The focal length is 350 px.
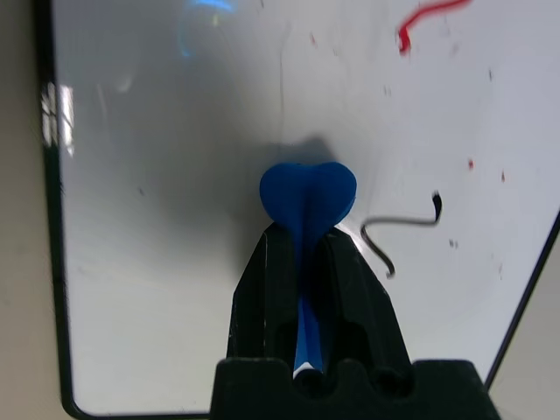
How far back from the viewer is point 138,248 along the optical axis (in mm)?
132

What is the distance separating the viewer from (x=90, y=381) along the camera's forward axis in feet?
0.475

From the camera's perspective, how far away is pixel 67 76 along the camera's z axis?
10.9cm

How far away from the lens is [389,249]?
0.499ft

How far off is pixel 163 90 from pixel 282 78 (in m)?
0.041

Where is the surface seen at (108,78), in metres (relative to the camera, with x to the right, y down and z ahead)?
(-0.055, -0.043, 0.112)

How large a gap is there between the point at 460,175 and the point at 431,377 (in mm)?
106

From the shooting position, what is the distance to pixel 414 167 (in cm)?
14.1

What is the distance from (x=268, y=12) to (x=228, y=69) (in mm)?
23

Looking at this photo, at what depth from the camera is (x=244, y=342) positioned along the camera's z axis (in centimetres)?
7.5

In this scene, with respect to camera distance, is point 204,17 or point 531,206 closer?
point 204,17

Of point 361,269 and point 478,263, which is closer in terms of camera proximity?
point 361,269

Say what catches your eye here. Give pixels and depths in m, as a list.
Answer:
- blue eraser [308,195]: 0.115 m

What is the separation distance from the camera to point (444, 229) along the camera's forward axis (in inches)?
6.03

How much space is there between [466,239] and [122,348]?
0.524ft

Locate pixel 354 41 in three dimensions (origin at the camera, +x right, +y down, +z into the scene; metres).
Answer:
(0.028, -0.060, 0.121)

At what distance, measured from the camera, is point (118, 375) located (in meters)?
0.148
